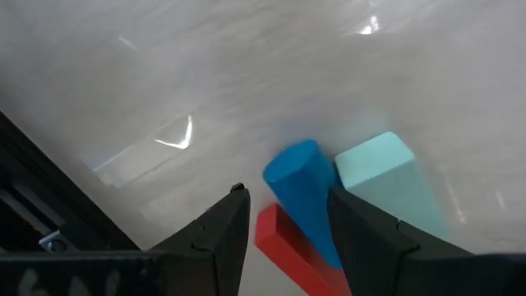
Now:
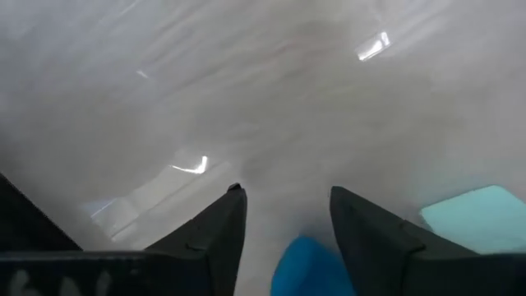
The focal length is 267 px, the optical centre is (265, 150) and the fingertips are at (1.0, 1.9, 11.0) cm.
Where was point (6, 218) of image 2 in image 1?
[12, 156]
